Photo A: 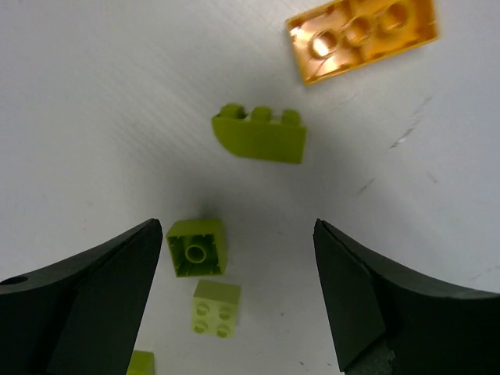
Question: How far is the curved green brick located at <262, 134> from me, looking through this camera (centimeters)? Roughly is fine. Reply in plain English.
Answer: Close to 15 centimetres.

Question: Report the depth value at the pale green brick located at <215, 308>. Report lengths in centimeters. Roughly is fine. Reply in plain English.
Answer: The depth is 21 centimetres.

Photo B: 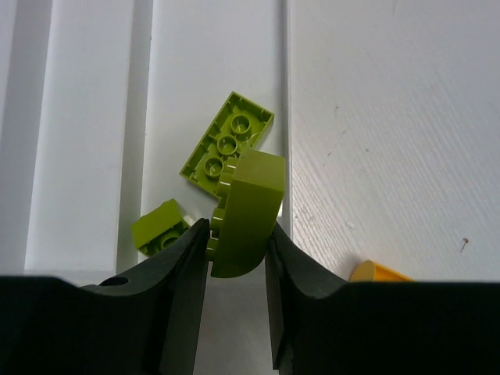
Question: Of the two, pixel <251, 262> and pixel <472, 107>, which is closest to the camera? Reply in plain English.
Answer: Going with pixel <251, 262>.

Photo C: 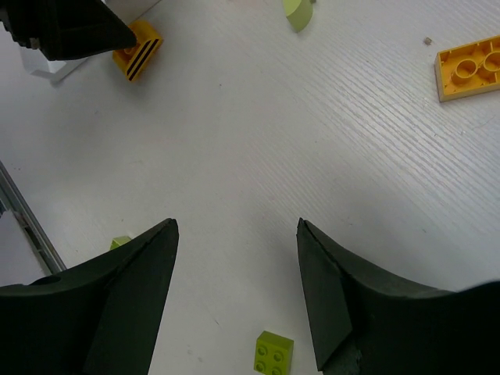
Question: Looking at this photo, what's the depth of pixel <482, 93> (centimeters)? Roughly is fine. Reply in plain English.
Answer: About 22 centimetres.

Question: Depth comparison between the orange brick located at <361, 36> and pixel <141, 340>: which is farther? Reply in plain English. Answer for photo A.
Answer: Probably pixel <141, 340>.

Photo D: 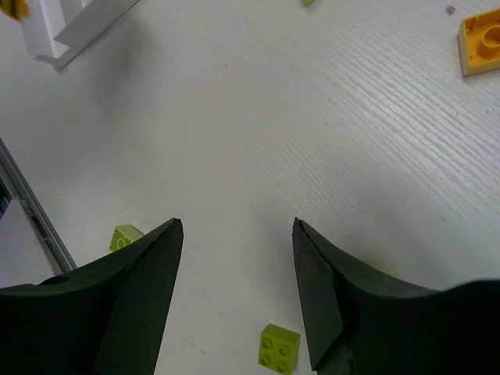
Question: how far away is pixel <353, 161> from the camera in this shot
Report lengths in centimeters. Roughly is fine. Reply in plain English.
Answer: Approximately 25 centimetres.

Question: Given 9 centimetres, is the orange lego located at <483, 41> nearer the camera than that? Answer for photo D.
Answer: Nope.

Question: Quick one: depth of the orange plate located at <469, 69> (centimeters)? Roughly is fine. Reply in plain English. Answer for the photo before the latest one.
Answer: 22 centimetres.

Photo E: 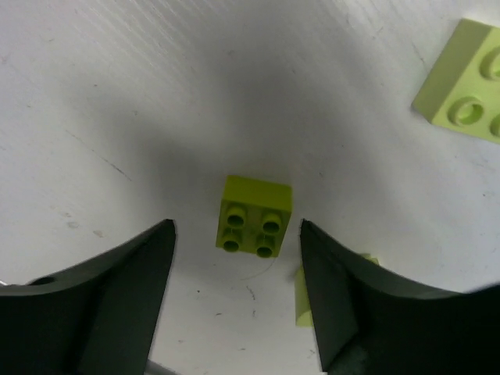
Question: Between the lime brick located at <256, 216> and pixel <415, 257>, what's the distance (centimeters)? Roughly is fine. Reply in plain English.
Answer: Close to 10 centimetres.

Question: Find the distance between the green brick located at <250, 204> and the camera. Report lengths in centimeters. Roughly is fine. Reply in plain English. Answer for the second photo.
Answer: Around 11 centimetres.

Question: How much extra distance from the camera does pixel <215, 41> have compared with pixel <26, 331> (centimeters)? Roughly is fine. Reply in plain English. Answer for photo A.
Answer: 11 centimetres farther.

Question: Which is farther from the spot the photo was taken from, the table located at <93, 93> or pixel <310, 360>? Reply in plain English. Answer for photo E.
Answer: Probably pixel <310, 360>.

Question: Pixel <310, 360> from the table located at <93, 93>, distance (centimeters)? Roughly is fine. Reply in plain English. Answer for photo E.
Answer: About 25 centimetres.

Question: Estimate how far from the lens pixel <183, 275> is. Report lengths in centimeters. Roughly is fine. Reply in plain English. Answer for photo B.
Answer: It's 9 centimetres away.

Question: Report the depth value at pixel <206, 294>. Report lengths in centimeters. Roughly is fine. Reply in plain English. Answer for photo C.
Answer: Close to 33 centimetres.

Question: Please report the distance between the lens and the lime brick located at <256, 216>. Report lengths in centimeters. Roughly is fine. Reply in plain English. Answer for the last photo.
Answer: Maybe 14 centimetres.

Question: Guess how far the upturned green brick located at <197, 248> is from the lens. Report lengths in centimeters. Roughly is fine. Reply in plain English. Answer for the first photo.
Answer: Around 20 centimetres.

